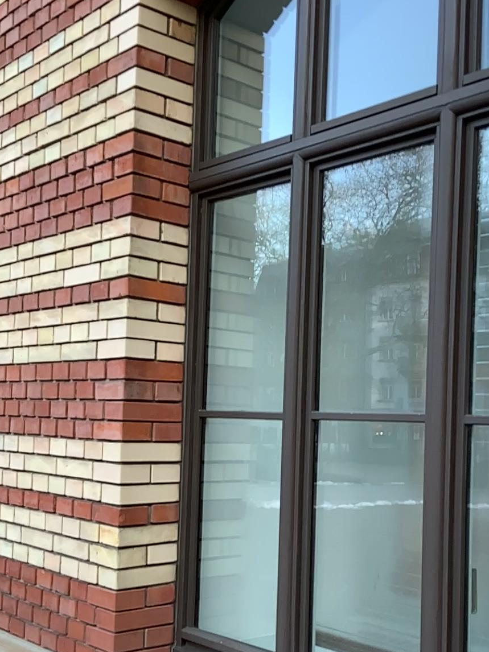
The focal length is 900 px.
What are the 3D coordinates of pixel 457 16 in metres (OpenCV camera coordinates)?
(0.56, -0.81, 2.39)

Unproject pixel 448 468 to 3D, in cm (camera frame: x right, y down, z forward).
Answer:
(52, 37, 228)

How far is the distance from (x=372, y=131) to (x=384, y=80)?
1.06 meters

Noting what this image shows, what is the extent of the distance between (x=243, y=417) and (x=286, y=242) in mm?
868

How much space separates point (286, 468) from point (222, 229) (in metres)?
1.12

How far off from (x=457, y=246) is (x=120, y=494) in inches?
57.3

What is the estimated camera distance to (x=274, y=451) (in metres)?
3.45

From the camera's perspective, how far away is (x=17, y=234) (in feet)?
12.5

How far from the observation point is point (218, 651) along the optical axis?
3.00 metres

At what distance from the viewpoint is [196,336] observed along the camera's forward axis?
10.6ft

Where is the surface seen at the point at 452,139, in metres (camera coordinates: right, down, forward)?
(0.54, -0.48, 2.37)

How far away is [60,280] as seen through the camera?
3.49 metres

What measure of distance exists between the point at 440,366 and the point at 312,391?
54 centimetres

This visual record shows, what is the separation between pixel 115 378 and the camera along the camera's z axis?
313cm

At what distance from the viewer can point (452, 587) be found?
2249mm

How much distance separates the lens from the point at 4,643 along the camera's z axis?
3507 mm

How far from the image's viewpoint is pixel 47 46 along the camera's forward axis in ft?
12.3
